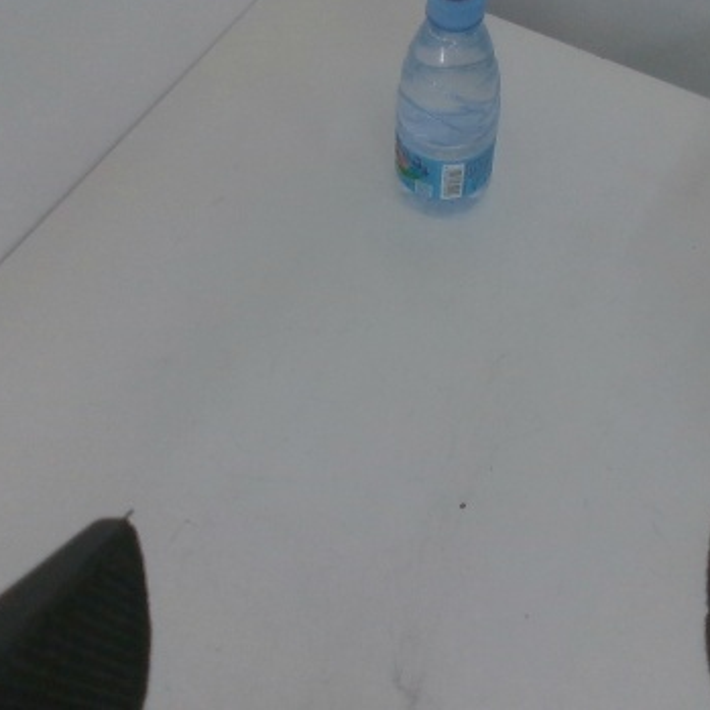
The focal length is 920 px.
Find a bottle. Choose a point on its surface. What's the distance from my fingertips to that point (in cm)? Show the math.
Where the fingertips would meet: at (425, 584), depth ≈ 11.9 cm
Bottle: at (446, 119), depth ≈ 54.1 cm
Forward = object depth - fingertip depth = 54.1 - 11.9 = 42.2 cm
Right of the fingertips ≈ 2.6 cm
Down from the fingertips ≈ -16.3 cm
Straight-line distance = √(forward² + right² + down²) = √(42.2² + 2.6² + (-16.3)²) = 45.3 cm
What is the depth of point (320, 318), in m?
0.590
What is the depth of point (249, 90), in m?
0.693
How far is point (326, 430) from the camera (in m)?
0.552
